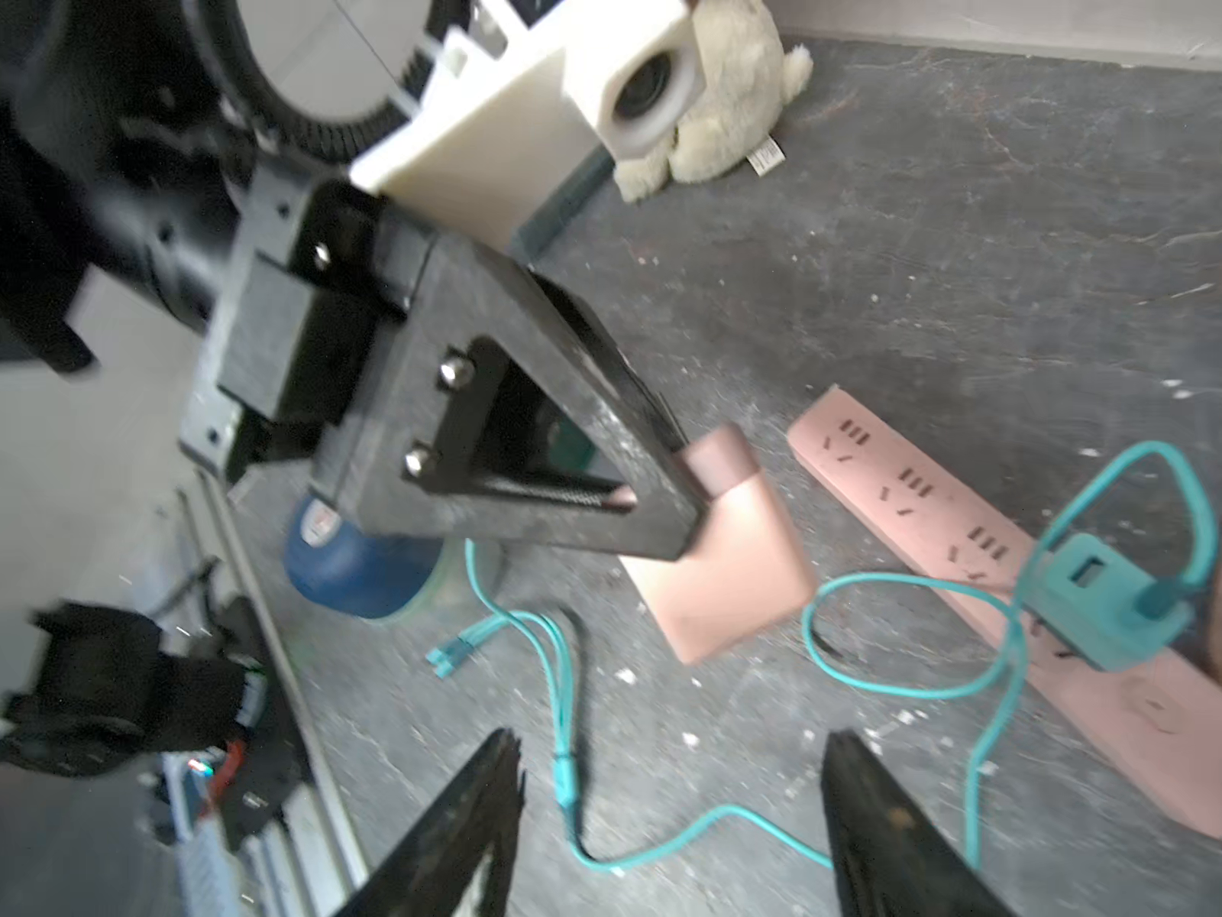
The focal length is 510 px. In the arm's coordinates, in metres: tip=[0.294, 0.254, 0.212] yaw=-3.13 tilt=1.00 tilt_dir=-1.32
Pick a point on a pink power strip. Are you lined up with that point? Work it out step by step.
Pink power strip: at (1176, 733)
Going straight down, the gripper lands at: (815, 757)
Offset right in the picture ~ 0.141 m
Offset up in the picture ~ 0.008 m
Picture right, in the arm's axes = (cos(yaw), sin(yaw)) = (cos(-3.13), sin(-3.13)) = (-1.000, -0.012)
Picture up, in the arm's axes = (-sin(yaw), cos(yaw)) = (0.012, -1.000)
Move = offset right * picture right + offset up * picture up = 0.141 * (-1.000, -0.012) + 0.008 * (0.012, -1.000) = (-0.141, -0.010) m
Goal = tip + move = (0.294, 0.254) + (-0.141, -0.010) = (0.153, 0.244) m
Distance to move = sqrt((-0.141)**2 + (-0.010)**2) = 0.141 m
Lined up (within 0.02 m)? 0.141 >= 0.02, so no
